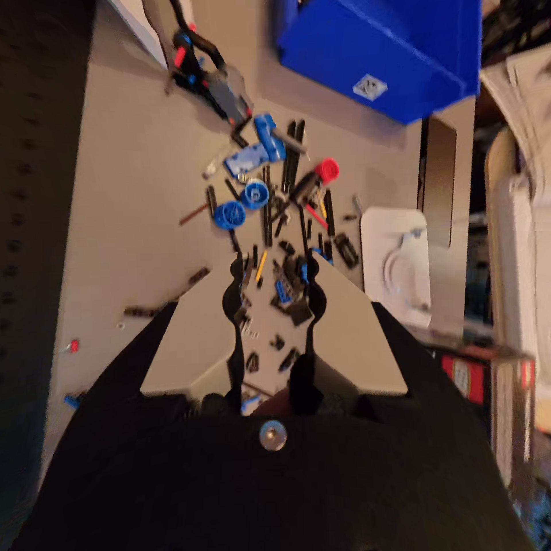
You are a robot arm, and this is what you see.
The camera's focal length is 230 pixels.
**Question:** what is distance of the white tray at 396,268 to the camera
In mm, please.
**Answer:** Measured from the camera, the white tray at 396,268 is 393 millimeters away.

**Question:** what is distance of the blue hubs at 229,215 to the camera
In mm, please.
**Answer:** Measured from the camera, the blue hubs at 229,215 is 262 millimeters away.

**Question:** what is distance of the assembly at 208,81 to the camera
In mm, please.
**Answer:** Measured from the camera, the assembly at 208,81 is 242 millimeters away.

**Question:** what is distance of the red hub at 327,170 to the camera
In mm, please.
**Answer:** Measured from the camera, the red hub at 327,170 is 330 millimeters away.

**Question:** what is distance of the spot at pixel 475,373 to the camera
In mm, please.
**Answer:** Measured from the camera, the spot at pixel 475,373 is 185 millimeters away.

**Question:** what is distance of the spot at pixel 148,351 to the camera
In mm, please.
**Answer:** Measured from the camera, the spot at pixel 148,351 is 72 millimeters away.

